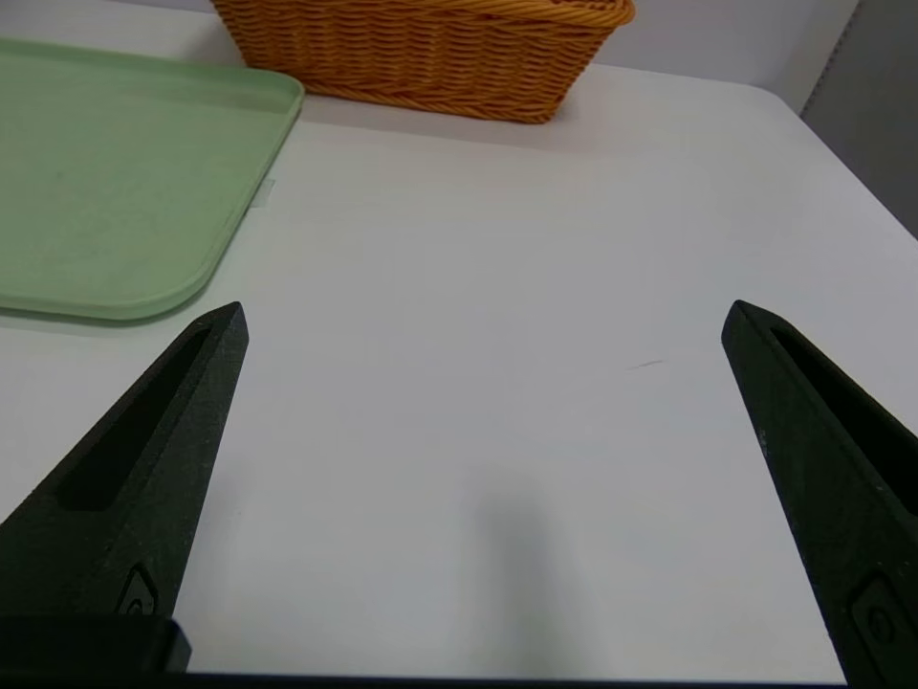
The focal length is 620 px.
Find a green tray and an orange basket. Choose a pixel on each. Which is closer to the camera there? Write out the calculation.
Green tray: pixel (39, 170), depth ≈ 33.4 cm
Orange basket: pixel (477, 58), depth ≈ 41.1 cm
Comparison: 33.4 < 41.1
Answer: green tray
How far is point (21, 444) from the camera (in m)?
0.21
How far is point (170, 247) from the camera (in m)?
0.30
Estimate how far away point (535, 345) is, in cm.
27.5
